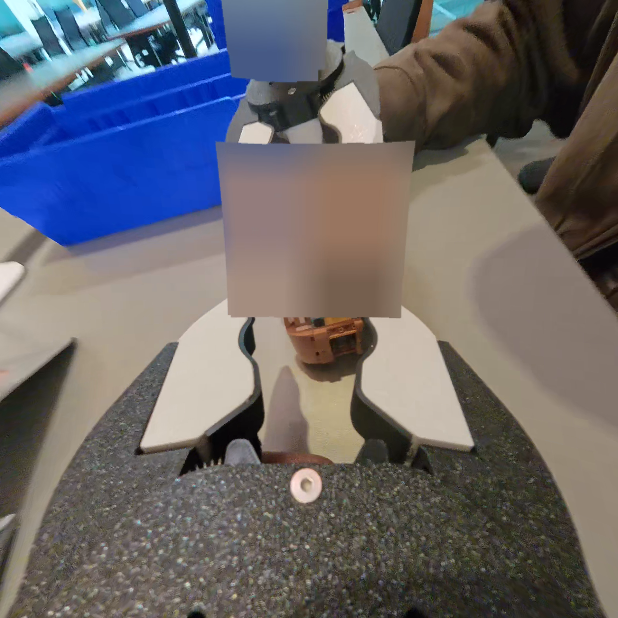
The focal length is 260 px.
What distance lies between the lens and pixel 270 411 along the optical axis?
0.172 metres

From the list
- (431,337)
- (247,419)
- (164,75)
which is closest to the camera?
(247,419)

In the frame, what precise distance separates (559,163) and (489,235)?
0.324 feet

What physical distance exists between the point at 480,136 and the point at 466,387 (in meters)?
0.364

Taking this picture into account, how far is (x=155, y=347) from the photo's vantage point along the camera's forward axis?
21.8cm

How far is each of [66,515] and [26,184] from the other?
0.357 metres

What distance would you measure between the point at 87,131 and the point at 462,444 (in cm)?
57.5

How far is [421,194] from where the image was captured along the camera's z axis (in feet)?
0.888

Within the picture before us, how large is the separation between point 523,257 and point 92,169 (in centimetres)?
40.3

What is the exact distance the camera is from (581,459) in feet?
0.435

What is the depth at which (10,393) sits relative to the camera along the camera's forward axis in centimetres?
21.5

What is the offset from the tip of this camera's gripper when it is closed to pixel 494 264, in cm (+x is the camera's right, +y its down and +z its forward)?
(14.9, -2.6, 6.4)

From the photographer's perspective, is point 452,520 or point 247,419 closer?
point 452,520

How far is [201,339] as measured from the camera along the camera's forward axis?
0.092 m

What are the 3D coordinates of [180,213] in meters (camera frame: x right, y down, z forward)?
(-0.161, -0.120, 0.325)

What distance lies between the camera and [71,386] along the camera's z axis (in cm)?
21.0

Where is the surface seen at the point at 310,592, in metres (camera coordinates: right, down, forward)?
(0.000, 0.042, 0.038)

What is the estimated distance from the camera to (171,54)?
3.303 meters

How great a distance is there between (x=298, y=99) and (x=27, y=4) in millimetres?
7437

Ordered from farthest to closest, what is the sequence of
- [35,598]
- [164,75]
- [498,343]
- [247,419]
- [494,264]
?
[164,75], [494,264], [498,343], [247,419], [35,598]

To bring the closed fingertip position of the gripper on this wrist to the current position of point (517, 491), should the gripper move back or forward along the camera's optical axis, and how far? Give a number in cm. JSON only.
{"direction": "back", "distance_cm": 9.2}

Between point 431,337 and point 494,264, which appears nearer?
point 431,337

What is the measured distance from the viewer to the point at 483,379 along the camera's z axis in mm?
162

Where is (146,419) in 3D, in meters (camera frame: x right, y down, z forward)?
(-0.041, 0.028, 0.066)

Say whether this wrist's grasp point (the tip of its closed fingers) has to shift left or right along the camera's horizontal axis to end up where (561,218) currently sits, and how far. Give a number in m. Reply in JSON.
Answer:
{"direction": "right", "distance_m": 0.231}

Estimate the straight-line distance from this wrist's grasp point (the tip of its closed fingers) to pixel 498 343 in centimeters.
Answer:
13.4

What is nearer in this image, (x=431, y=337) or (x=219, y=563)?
(x=219, y=563)
